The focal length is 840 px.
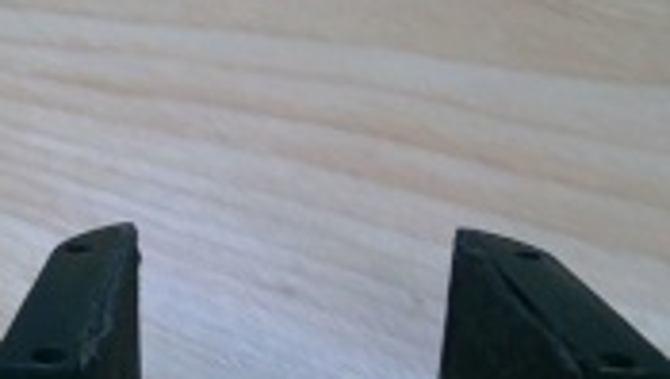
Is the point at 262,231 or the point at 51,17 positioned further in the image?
the point at 51,17

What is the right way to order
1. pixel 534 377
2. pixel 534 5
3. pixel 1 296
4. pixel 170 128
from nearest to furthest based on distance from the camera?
1. pixel 534 377
2. pixel 1 296
3. pixel 170 128
4. pixel 534 5

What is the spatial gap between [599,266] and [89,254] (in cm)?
8.2

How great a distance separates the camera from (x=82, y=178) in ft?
0.469

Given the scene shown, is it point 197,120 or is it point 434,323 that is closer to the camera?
point 434,323

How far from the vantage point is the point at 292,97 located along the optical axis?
156 mm

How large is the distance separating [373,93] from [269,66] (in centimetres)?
2.0

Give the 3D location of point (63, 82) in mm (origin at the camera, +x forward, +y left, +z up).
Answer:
(157, 52, 21)

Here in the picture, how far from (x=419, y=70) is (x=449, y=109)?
0.42 inches

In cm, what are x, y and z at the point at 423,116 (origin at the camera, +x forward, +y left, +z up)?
(15.4, -1.5, 1.3)

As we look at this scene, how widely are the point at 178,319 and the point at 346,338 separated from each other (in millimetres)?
26

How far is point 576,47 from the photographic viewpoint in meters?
0.166

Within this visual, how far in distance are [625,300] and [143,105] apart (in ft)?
0.291

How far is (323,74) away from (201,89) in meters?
0.023

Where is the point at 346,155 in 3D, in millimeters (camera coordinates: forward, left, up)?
(148, -2, 6)

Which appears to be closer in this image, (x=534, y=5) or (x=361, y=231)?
(x=361, y=231)

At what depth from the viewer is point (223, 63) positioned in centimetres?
16.1

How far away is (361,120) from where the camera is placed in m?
0.153

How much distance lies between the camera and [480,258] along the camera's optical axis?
9.2cm

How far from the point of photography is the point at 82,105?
15.3cm

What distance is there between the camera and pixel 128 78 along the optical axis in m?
0.158

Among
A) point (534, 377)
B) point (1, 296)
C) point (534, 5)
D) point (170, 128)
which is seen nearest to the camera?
point (534, 377)

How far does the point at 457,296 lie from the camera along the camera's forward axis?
97mm
